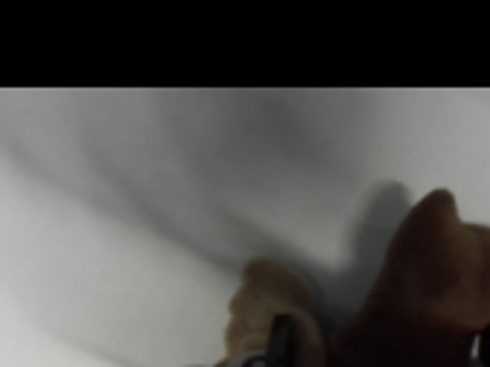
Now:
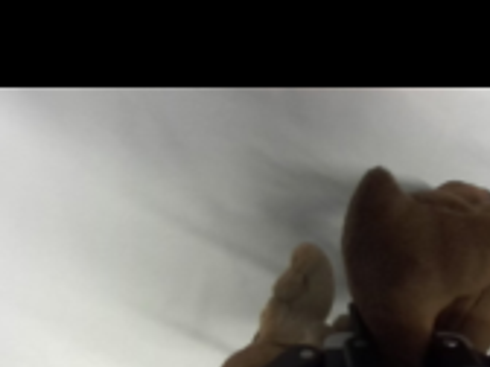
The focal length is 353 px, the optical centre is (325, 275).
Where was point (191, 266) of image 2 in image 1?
[121, 351]
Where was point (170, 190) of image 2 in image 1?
[80, 241]
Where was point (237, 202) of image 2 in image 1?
[186, 256]
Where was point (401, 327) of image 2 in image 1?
moved
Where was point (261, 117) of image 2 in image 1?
[216, 126]
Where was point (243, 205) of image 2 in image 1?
[195, 260]
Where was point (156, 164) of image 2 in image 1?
[54, 202]
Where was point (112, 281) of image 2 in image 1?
out of view
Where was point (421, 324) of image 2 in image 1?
moved
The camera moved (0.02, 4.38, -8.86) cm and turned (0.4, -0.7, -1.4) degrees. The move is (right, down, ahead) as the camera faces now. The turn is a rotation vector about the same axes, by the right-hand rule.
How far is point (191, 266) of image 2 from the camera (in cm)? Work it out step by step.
Match in image 1: (121, 351)
Lens distortion: small
Without the rotation = (121, 351) rotated by (-0.4, 0.7, 1.4) degrees = (125, 348)
Shift in y = 348 − 266 = 82 px
Pixels from centre = 348 − 275 = 73 px
Depth = (focal length × move down − pixels from centre × move ahead) / shift = (353 × 4.38 − 73 × (-8.86)) / 82 = (1546.14 − (-646.78)) / 82 = 2192.92 / 82 = 26.7 cm
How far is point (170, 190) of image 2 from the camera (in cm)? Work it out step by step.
Match in image 1: (80, 241)
Lens distortion: small
Without the rotation = (80, 241) rotated by (-0.4, 0.7, 1.4) degrees = (87, 238)
Shift in x = 87 − 170 = -83 px
Pixels from centre = 87 − 325 = -238 px
Depth = (focal length × move right − pixels from centre × move ahead) / shift = (353 × 0.02 − (-238) × (-8.86)) / (-83) = (7.06 − 2108.68) / (-83) = -2101.62 / (-83) = 25.3 cm
